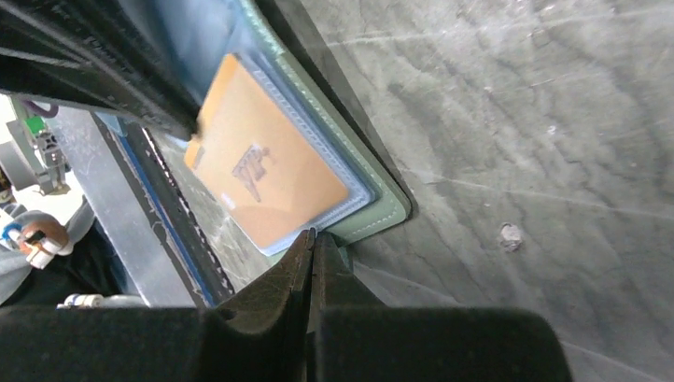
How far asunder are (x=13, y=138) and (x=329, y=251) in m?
1.03

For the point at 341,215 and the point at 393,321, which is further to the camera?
the point at 341,215

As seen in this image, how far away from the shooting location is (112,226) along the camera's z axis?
604 mm

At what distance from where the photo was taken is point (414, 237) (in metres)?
0.12

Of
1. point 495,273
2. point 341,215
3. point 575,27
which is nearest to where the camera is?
point 575,27

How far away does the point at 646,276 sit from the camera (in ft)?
0.26

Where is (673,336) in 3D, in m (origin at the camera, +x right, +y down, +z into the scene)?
(0.065, 0.028, 0.079)

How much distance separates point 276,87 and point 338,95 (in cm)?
2.0

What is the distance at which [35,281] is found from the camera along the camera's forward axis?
969 mm

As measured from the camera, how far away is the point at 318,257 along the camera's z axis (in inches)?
4.44

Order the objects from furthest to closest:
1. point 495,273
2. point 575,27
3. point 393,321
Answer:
1. point 495,273
2. point 575,27
3. point 393,321

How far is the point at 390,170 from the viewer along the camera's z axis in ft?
0.38

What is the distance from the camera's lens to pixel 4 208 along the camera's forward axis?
90.8 centimetres

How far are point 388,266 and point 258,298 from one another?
0.06 meters

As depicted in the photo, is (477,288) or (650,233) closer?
(650,233)

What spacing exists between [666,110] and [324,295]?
68 mm

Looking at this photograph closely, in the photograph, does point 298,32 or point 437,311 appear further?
point 298,32

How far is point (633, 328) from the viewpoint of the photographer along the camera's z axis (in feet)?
0.28

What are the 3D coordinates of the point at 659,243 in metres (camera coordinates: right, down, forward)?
(0.058, 0.009, 0.074)

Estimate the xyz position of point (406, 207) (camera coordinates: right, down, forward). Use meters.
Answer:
(0.020, 0.005, 0.116)

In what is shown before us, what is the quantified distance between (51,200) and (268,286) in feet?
3.66

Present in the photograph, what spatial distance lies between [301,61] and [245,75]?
0.02 metres

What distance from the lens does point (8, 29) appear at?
0.421 feet
